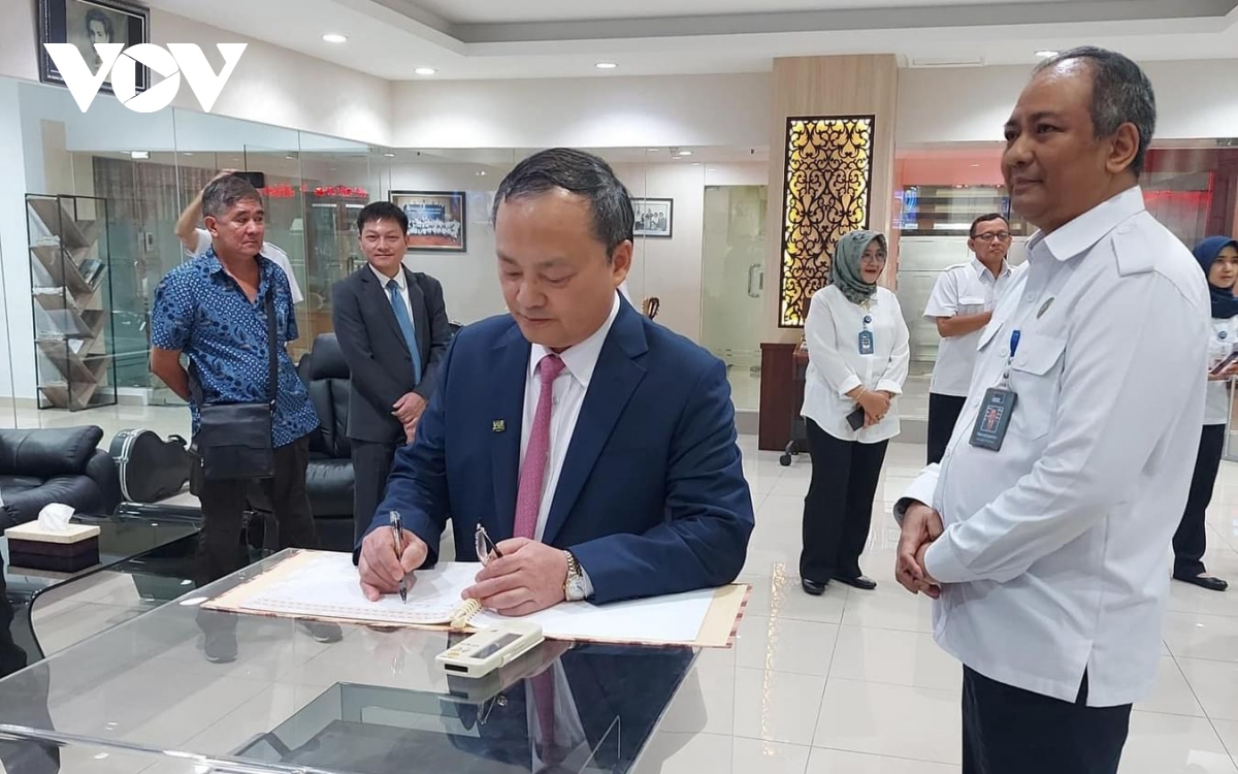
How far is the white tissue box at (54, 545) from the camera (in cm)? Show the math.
Edge pixels: (7, 543), (99, 549)
Real size: about 32.7 cm
Size in the image = sqrt((99 - 7)^2 + (549 - 543)^2) = 92 px
Focal length: about 900 px
Distance from the camera = focal length * real size / size in the image = 900 * 32.7 / 92 = 319.9 cm
